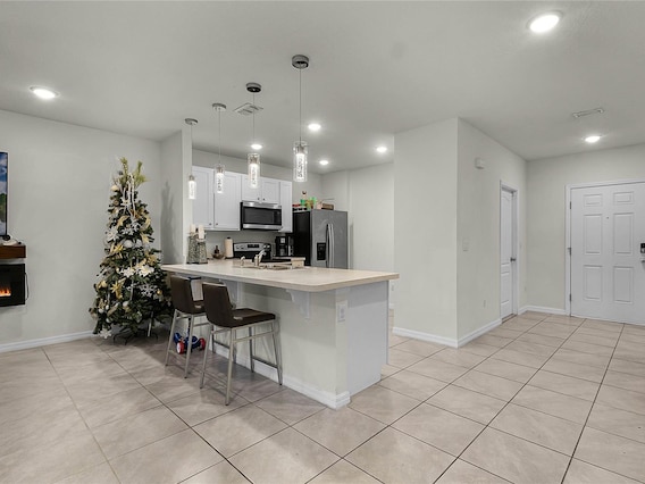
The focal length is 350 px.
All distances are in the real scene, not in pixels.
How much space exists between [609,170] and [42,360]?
752 cm

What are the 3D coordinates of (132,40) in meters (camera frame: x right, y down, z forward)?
(-1.30, -1.38, 2.40)

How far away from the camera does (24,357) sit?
142 inches

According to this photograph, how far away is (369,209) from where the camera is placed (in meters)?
6.42

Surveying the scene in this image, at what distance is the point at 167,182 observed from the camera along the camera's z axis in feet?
15.4

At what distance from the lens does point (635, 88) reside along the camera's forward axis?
305 centimetres

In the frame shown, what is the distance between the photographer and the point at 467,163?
4.04m

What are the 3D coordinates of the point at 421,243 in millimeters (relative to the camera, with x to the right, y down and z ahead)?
(1198, 20, 4164)

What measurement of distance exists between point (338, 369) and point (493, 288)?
3135 millimetres

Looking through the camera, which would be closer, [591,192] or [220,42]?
[220,42]

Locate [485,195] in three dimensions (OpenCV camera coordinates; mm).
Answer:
(2118, -598, 4480)

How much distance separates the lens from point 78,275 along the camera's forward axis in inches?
167

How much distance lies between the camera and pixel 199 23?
220 cm

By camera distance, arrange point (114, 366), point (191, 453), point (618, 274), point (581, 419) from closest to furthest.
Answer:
point (191, 453) < point (581, 419) < point (114, 366) < point (618, 274)

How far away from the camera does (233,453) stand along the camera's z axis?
1.95m

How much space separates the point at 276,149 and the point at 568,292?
507 centimetres

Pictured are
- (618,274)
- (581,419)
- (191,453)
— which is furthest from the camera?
(618,274)

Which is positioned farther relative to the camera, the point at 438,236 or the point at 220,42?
the point at 438,236

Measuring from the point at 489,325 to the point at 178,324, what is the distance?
404 cm

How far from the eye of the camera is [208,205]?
15.8 feet

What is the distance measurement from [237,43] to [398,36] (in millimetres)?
1096

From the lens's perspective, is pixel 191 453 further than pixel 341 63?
No

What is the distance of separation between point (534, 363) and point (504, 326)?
150cm
